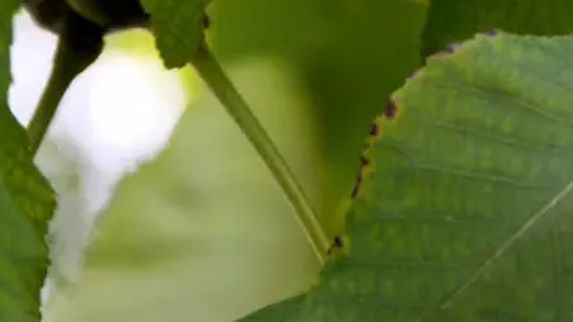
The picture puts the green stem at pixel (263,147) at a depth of 42.0 centimeters.
